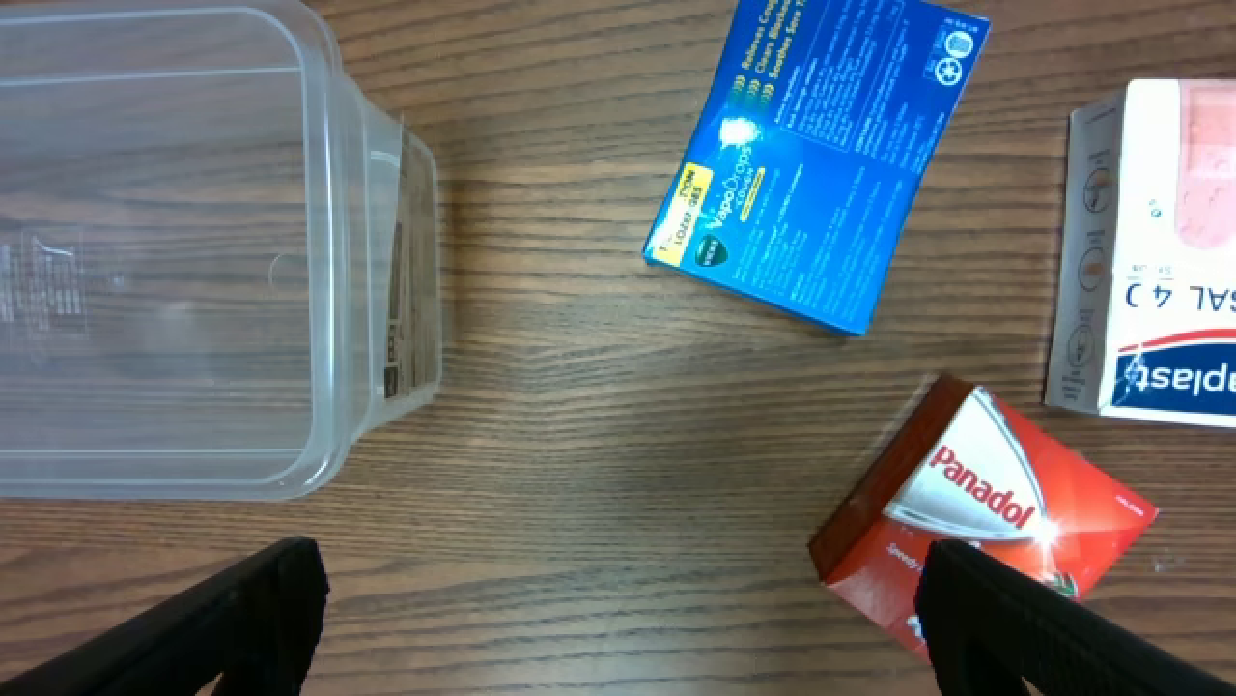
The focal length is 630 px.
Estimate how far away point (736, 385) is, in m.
0.248
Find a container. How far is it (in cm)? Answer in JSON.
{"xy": [221, 318], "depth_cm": 27.4}
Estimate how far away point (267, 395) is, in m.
0.273
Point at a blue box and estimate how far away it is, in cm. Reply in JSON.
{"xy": [842, 74], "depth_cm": 20.9}
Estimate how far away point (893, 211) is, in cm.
21.0
